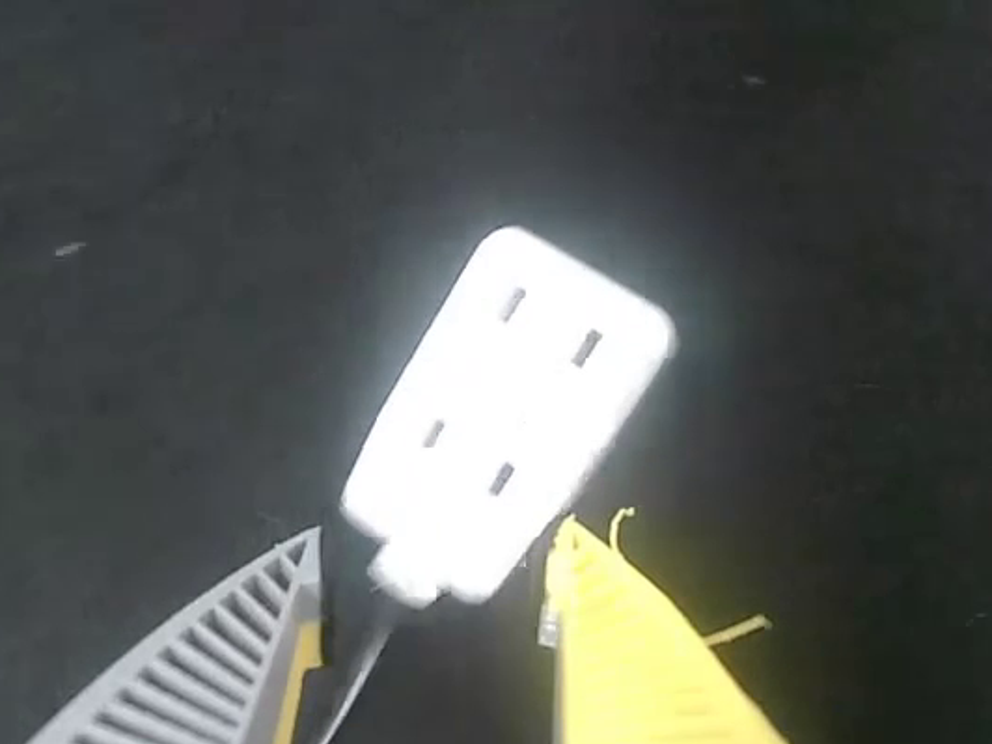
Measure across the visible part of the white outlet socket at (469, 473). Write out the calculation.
True span ≈ 6.3 cm
Endpoints: (395, 597), (592, 269)
Span in pixels = √((592 - 395)² + (597 - 269)²) = 383 px
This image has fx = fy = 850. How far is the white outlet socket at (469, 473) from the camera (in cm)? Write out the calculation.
Distance from the camera = focal length · true span / span in pixels = 850 · 6.3 / 383 = 14.0 cm
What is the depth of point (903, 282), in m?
0.148
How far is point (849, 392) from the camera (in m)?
0.149
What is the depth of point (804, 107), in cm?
14.5
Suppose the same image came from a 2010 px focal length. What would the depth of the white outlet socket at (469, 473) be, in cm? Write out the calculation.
Distance from the camera = focal length · true span / span in pixels = 2010 · 6.3 / 383 = 33.1 cm
